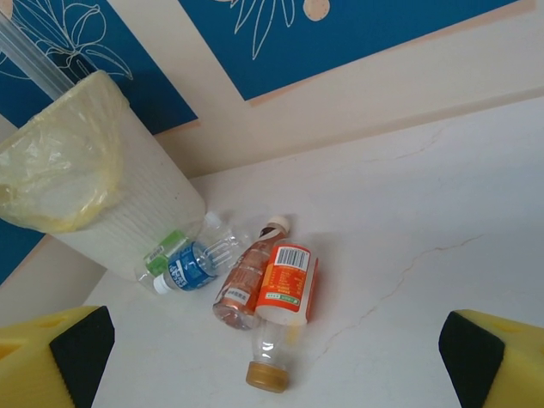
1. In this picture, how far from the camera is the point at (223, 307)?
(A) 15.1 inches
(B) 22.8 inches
A
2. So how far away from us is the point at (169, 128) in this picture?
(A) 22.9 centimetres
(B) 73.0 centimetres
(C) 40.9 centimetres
B
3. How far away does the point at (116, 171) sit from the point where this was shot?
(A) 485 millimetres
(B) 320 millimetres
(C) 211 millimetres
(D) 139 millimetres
A
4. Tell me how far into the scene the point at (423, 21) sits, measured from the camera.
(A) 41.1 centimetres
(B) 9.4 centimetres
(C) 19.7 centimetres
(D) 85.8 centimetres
A
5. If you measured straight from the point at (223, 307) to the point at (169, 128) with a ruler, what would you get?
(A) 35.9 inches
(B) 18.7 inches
B
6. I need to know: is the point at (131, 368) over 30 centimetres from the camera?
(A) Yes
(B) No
A
